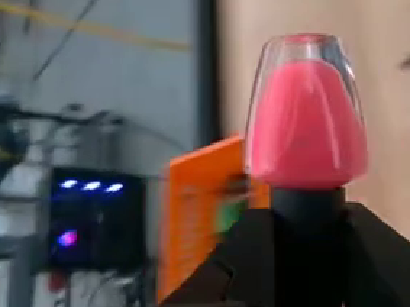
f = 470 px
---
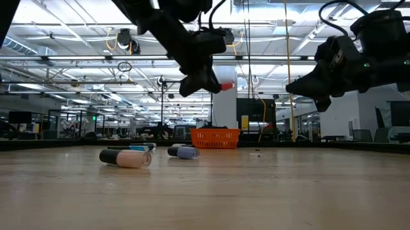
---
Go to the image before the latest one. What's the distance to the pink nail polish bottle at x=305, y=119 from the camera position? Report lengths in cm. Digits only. 8.5
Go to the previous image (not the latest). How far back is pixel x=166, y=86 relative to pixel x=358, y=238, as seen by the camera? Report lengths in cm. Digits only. 216.7
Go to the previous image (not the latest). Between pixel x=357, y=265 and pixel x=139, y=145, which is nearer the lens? pixel x=357, y=265
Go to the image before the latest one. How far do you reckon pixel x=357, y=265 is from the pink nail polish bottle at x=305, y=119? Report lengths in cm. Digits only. 2.8
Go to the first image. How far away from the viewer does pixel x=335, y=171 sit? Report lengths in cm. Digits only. 8.4
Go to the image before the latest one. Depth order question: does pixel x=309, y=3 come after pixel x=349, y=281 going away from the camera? Yes
